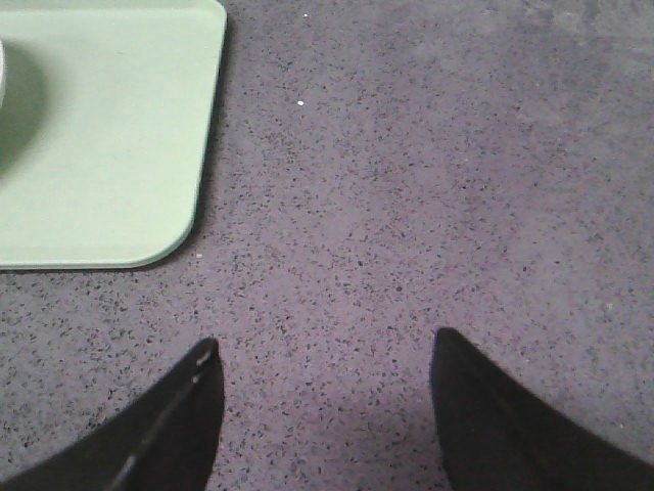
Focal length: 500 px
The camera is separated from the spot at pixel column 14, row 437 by 0.241 meters.
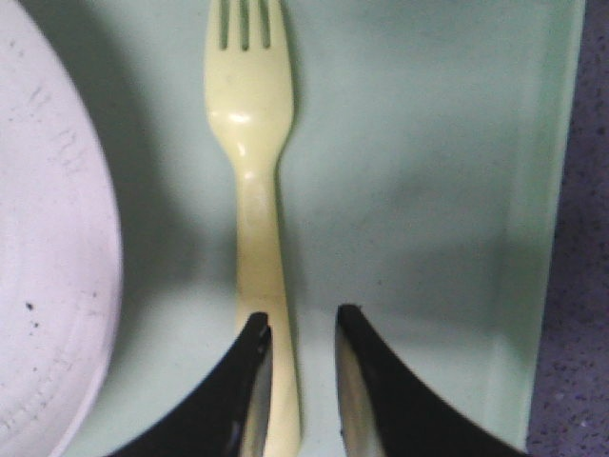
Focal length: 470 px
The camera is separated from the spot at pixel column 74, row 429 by 0.132 meters.
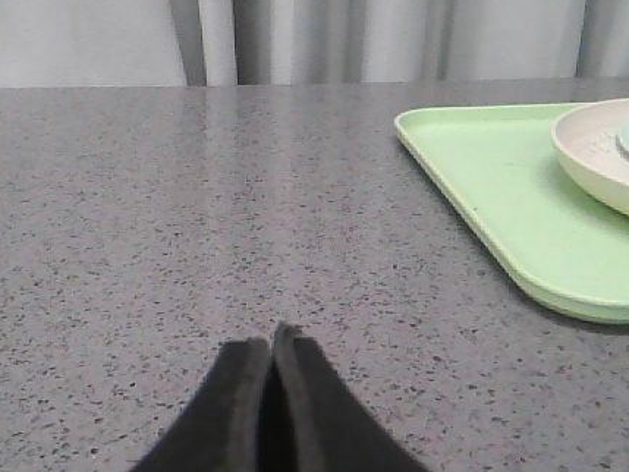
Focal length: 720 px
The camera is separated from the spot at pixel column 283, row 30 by 0.620 meters.
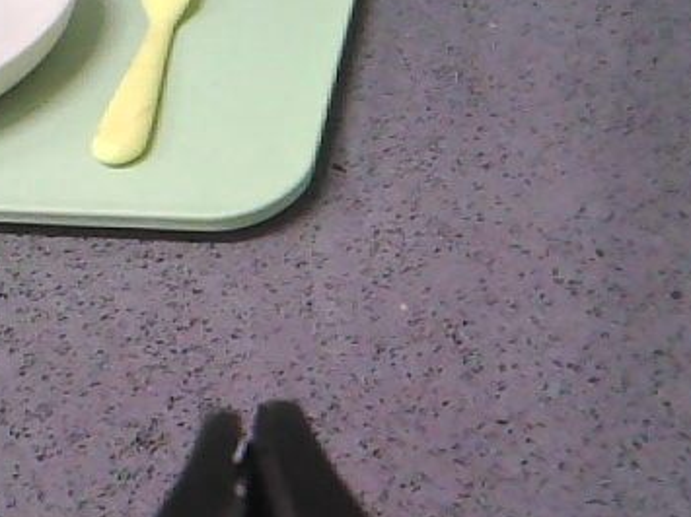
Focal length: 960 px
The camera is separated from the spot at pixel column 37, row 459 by 0.282 meters.
